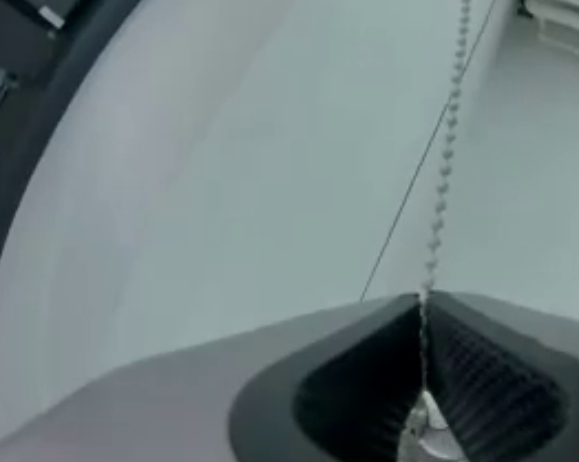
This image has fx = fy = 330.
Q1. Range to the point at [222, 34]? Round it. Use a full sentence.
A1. The camera is separated from the point at [222, 34] by 0.28m.

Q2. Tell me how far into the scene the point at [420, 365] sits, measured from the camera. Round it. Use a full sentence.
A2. From the viewpoint of this photo, the point at [420, 365] is 0.11m away.

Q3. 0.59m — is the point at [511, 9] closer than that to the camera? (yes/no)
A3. No

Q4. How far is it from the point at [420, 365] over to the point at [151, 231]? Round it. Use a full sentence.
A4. As the crow flies, the point at [420, 365] to the point at [151, 231] is 0.24m.

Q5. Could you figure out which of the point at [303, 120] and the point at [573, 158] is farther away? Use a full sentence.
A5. Measured from the camera, the farther of the point at [303, 120] and the point at [573, 158] is the point at [573, 158].

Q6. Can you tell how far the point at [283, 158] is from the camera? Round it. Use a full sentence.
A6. The distance between the lens and the point at [283, 158] is 0.37m.

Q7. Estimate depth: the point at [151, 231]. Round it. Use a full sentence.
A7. From where the picture was taken, the point at [151, 231] is about 0.29m away.

